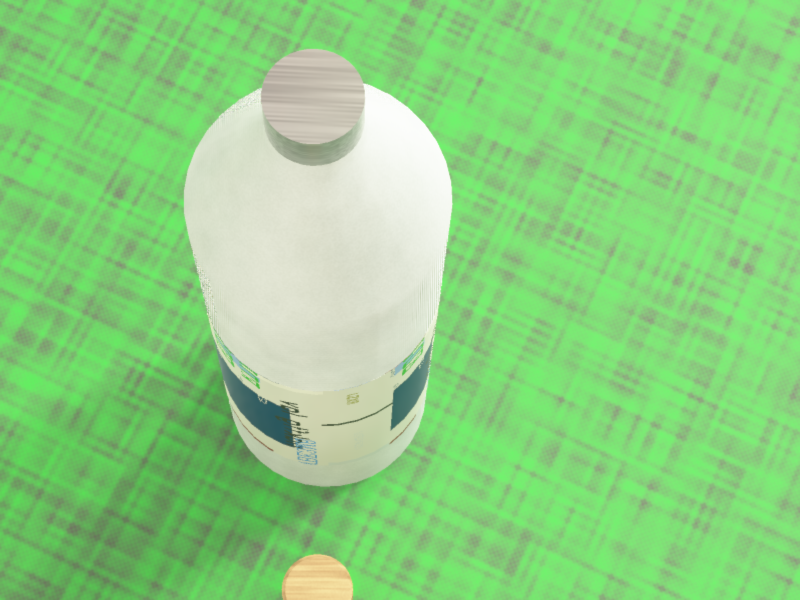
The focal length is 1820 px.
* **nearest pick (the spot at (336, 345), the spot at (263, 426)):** the spot at (336, 345)
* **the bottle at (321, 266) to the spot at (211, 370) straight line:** 26.4 cm
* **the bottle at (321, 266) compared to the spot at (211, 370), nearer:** the bottle at (321, 266)
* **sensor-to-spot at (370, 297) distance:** 57.9 cm
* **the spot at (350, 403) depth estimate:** 67.7 cm
